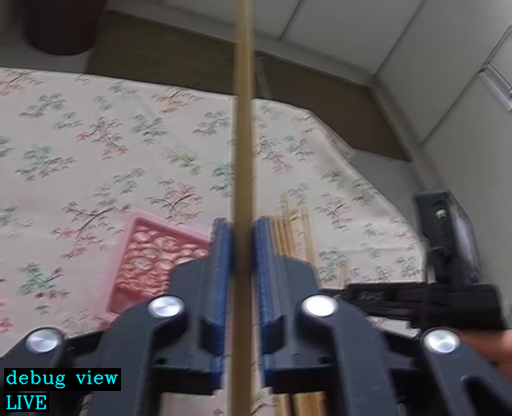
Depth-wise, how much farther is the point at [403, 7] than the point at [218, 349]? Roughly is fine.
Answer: approx. 1.03 m
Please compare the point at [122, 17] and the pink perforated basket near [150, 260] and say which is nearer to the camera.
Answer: the pink perforated basket near [150, 260]
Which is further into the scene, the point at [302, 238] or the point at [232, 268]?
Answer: the point at [302, 238]
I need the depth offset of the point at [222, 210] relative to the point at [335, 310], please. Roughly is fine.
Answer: approx. 0.32 m
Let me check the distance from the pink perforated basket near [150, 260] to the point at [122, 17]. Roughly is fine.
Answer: approx. 1.03 m
